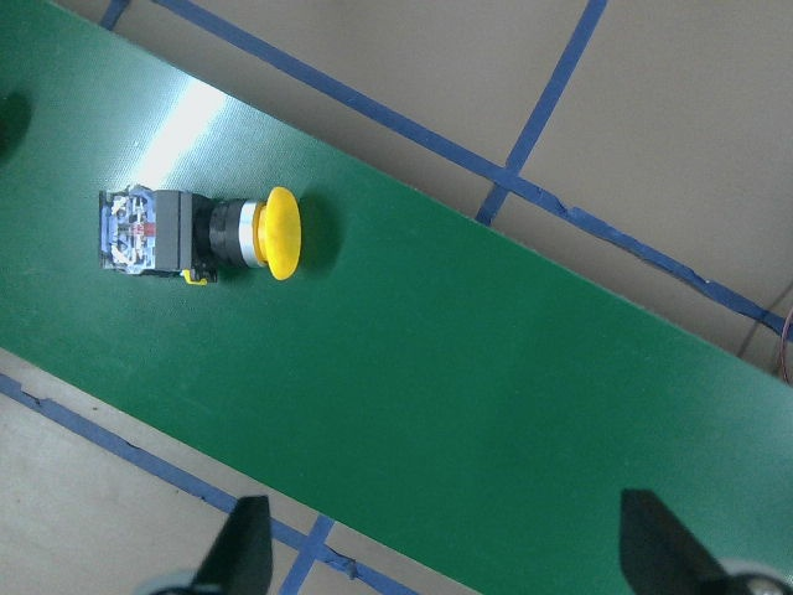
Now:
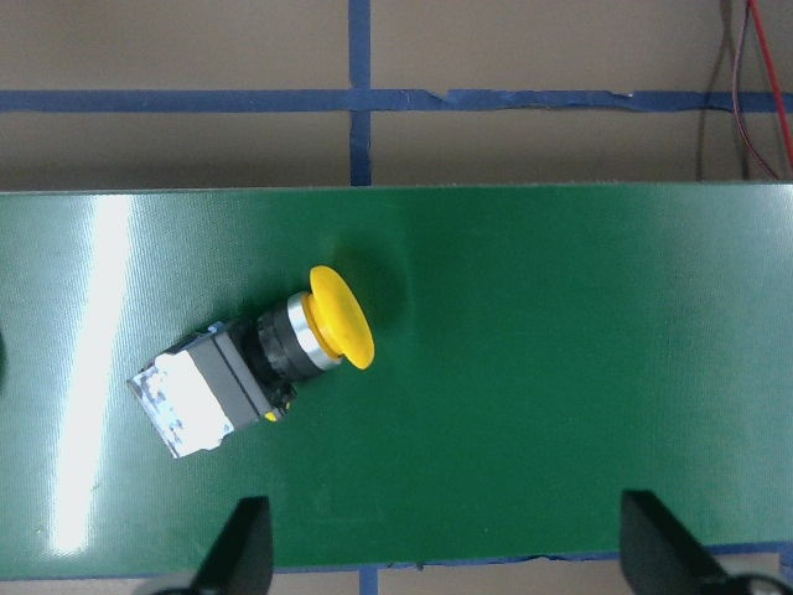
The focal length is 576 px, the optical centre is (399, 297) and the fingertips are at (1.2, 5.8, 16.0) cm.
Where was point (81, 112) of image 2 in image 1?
[301, 81]
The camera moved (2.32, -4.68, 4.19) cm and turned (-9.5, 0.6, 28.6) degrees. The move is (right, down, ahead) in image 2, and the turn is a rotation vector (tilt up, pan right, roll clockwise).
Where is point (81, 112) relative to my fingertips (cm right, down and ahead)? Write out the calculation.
Match in image 1: (301, 81)
Lens distortion: small
Corrected for the turn = (301, 81) rotated by (9.5, -0.6, -28.6) degrees = (165, 50)
Parallax in x = 165 − 81 = 84 px
Pixels from centre = 165 − 399 = -234 px
Depth = (focal length × move right − pixels from centre × move ahead) / parallax = (576 × 2.32 − (-234) × 4.19) / 84 = (1336.32 − (-980.46)) / 84 = 2316.78 / 84 = 27.6 cm
Right of the camera = (x − centre x) × depth / focal length = (81 − 399) × 27.6 / 576 = -15.2 cm
Down from the camera = (y − centre y) × depth / focal length = (112 − 297) × 27.6 / 576 = -8.9 cm
Offset = (right, down, depth) − fingertips = (-15.2, -8.9, 27.6) − (1.2, 5.8, 16.0) = (-16.4, -14.7, 11.6) cm
Between the fingers? no
